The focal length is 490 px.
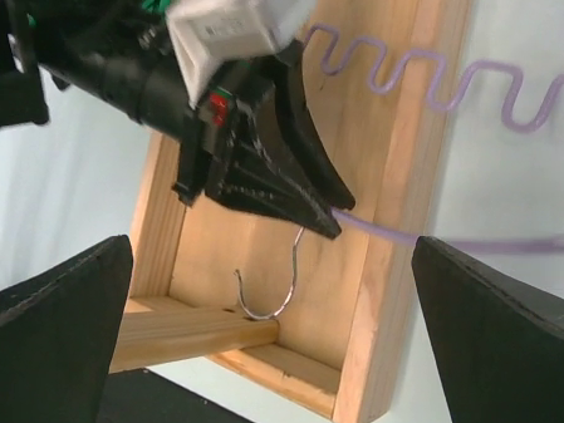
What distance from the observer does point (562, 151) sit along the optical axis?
0.296 m

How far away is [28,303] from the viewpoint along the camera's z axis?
0.299ft

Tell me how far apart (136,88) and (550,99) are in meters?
0.249

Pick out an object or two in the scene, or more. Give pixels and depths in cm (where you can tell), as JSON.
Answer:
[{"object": "metal hook", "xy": [294, 278], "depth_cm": 38.8}, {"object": "short wooden crossbar", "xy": [189, 333], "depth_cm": 31.4}, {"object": "lavender hanger", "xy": [515, 97]}]

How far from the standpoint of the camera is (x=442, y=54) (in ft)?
1.008

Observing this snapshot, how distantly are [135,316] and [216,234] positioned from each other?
13.5 cm

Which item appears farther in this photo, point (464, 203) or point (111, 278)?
point (464, 203)

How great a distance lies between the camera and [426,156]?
313 millimetres

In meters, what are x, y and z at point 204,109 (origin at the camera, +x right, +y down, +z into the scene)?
(-0.037, -0.049, 0.232)

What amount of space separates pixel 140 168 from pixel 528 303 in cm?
46.7

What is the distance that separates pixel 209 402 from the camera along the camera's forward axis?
0.435 metres

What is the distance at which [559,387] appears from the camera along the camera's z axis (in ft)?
0.246

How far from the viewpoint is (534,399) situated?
8.3cm

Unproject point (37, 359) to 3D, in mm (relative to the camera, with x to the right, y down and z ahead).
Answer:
(-46, 28, 92)

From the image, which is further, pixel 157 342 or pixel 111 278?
pixel 157 342

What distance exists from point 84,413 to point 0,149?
684 mm

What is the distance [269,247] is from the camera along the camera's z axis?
40.4 centimetres

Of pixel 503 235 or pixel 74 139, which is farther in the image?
pixel 74 139
